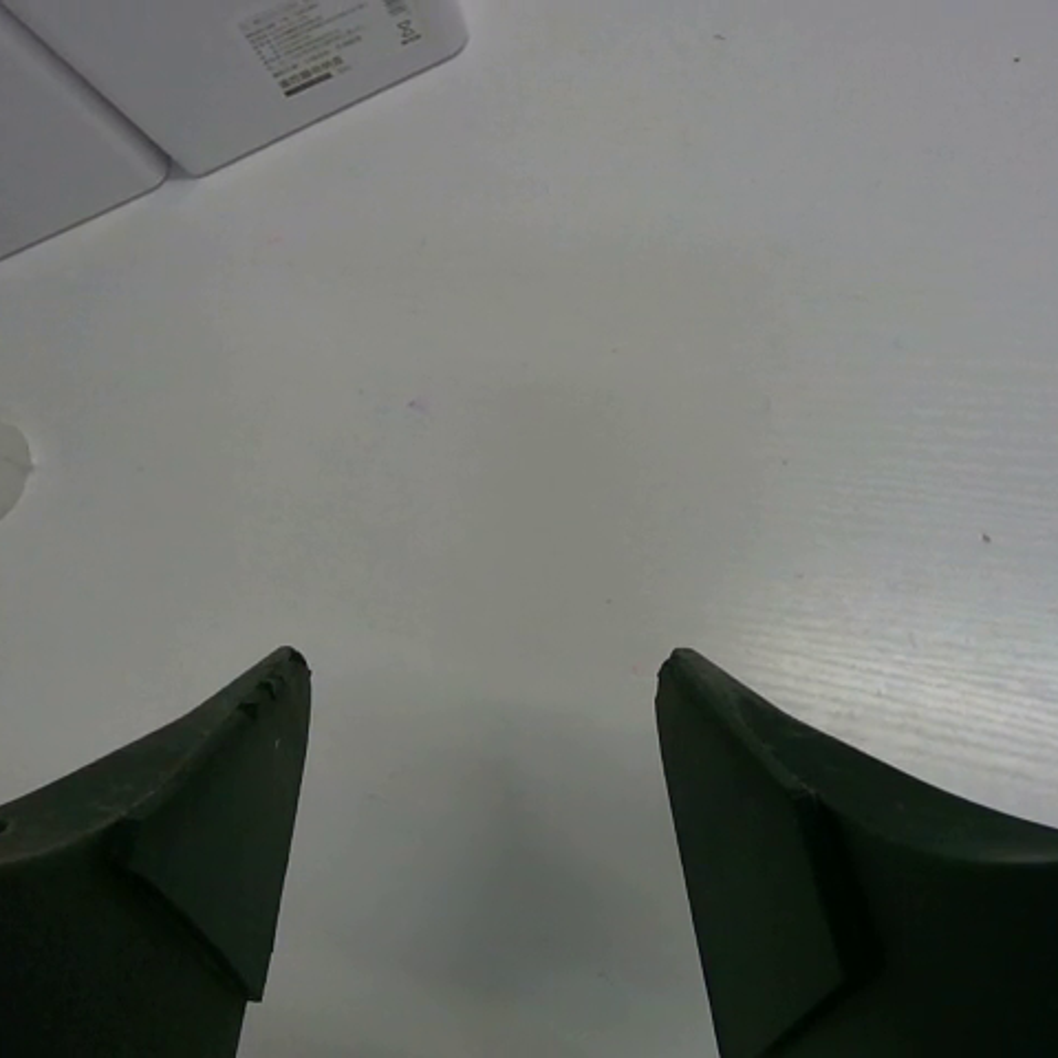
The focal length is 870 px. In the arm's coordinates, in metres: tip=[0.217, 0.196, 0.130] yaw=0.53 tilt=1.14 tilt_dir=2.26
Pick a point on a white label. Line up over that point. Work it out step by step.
White label: pixel (309, 42)
Where the gripper would land: (627, 719)
Gap right in the picture ≈ -0.104 m
Gap up in the picture ≈ 0.263 m
Picture right, in the arm's axes = (cos(yaw), sin(yaw)) = (cos(0.53), sin(0.53)) = (0.863, 0.506)
Picture up, in the arm's axes = (-sin(yaw), cos(yaw)) = (-0.506, 0.863)
Move = gap right · picture right + gap up · picture up = -0.104 · (0.863, 0.506) + 0.263 · (-0.506, 0.863) = (-0.223, 0.174) m
Target = tip + move = (0.217, 0.196) + (-0.223, 0.174) = (-0.006, 0.370) m
Length of the move = √((-0.223)² + 0.174²) = 0.283 m
Lined up already (within 0.02 m)? 0.283 ≥ 0.02, so no
